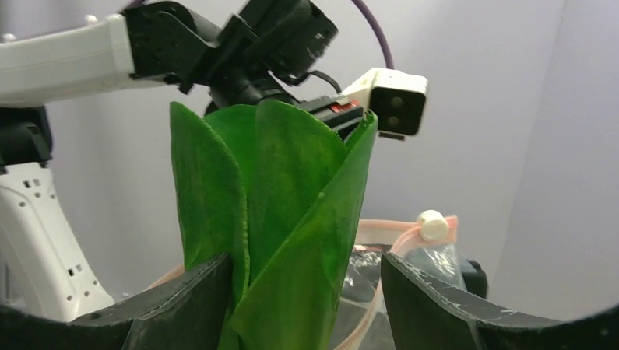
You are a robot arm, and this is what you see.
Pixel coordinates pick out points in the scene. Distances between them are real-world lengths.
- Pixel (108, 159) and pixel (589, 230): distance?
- 0.894 meters.
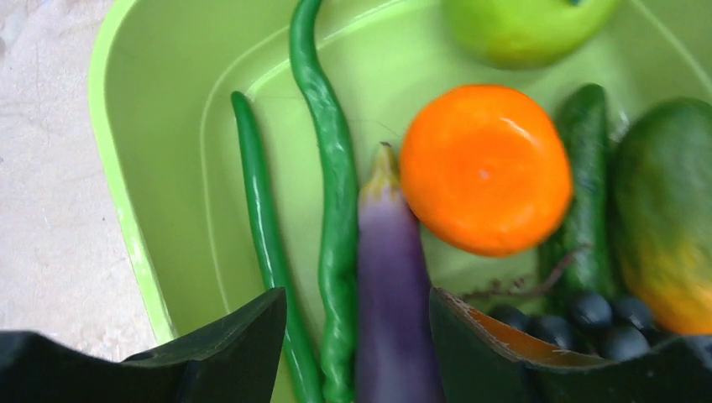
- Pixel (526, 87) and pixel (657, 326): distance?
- 0.138 meters.
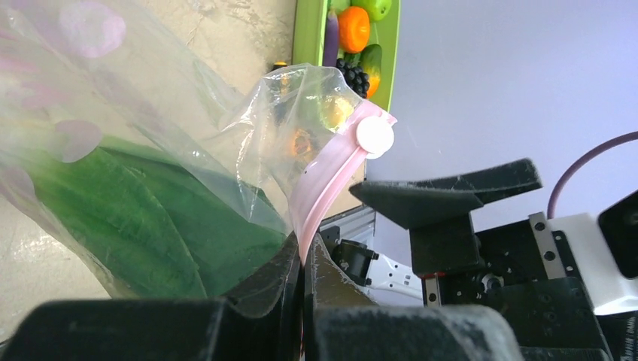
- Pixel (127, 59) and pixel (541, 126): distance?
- 0.739 meters.
